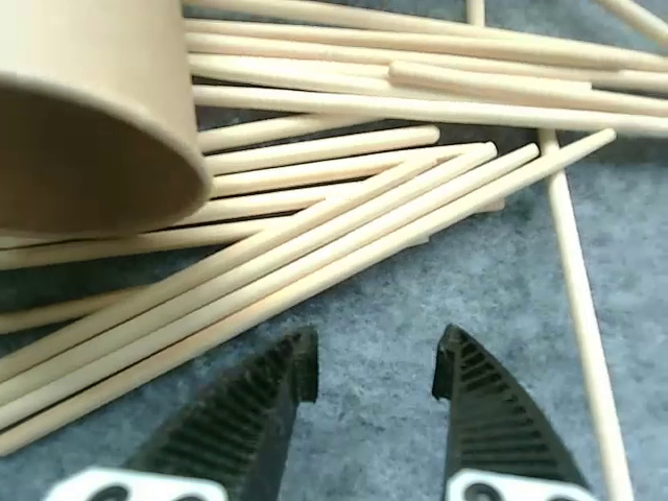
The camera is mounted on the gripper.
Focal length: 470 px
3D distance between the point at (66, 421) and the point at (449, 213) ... 4.7 inches
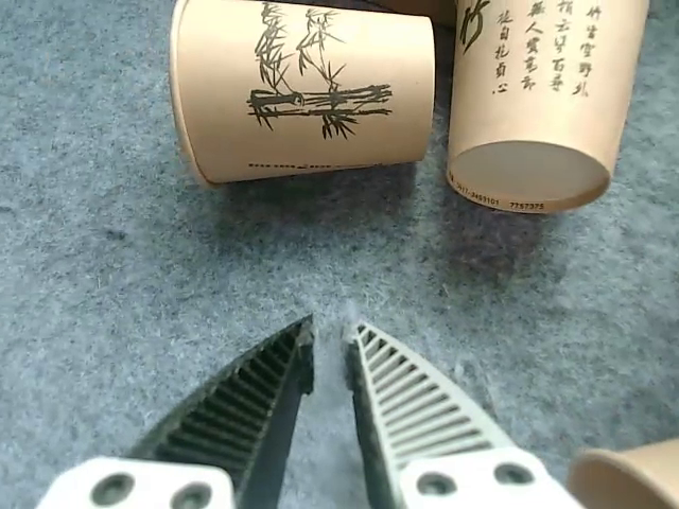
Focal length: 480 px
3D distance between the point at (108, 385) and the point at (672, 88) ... 10.3 inches
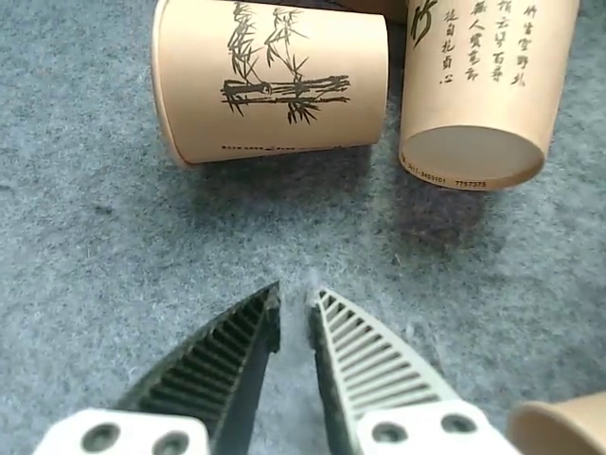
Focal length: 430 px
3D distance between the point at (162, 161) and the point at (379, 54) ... 4.8 inches
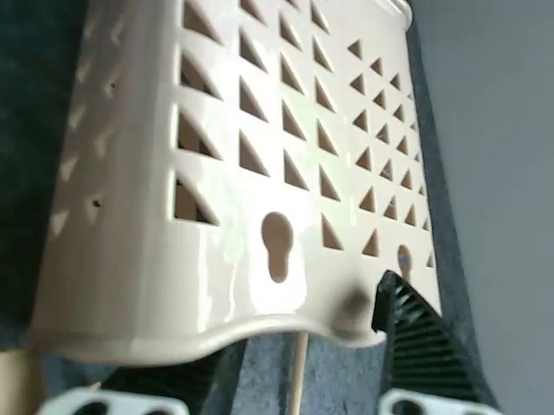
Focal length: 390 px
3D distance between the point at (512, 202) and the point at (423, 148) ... 3.6 inches
